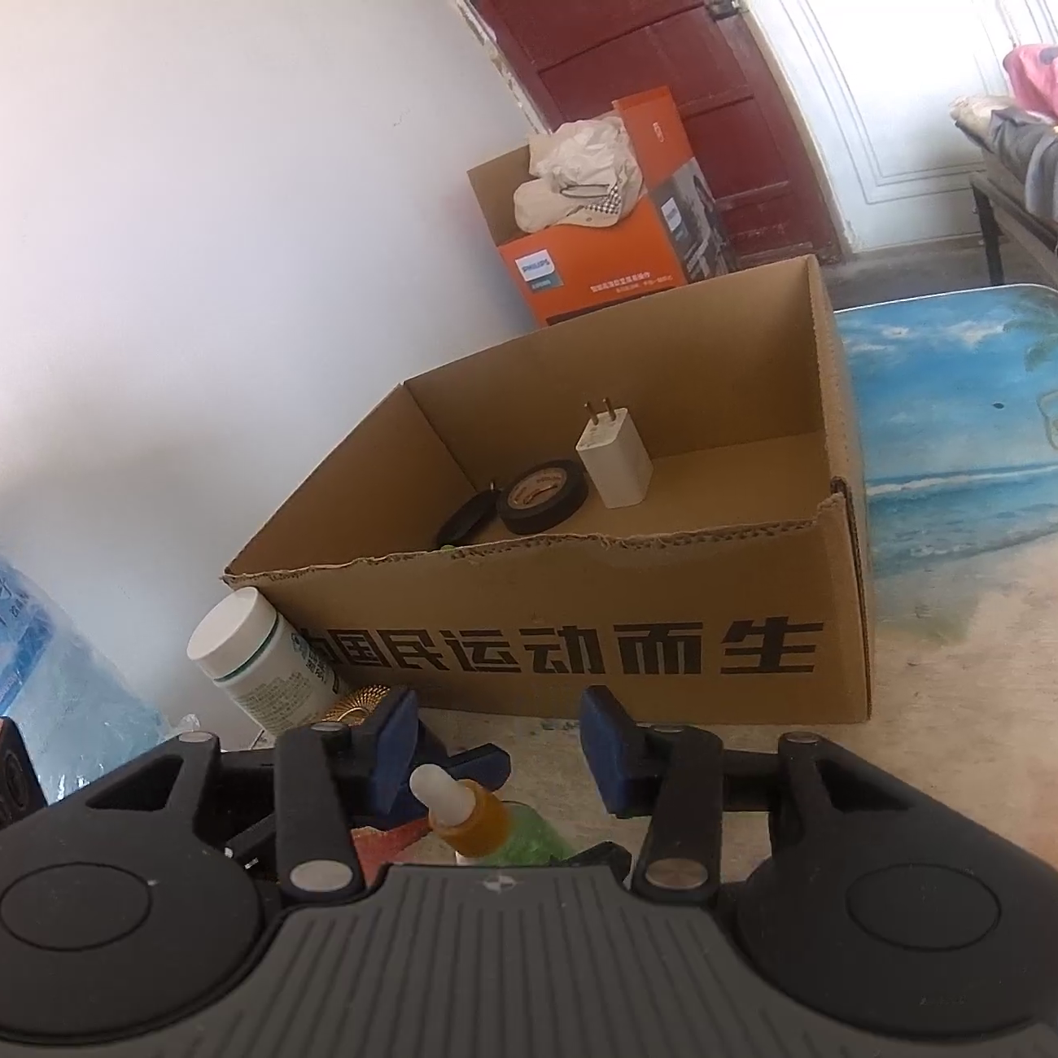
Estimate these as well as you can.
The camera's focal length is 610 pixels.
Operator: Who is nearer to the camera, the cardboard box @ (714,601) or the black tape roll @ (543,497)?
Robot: cardboard box
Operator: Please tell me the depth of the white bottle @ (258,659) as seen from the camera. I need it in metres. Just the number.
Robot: 0.268
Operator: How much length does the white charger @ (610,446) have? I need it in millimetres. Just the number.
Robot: 67
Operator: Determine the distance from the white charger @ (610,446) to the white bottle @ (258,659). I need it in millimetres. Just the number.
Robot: 222
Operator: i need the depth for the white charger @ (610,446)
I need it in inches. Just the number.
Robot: 13.5
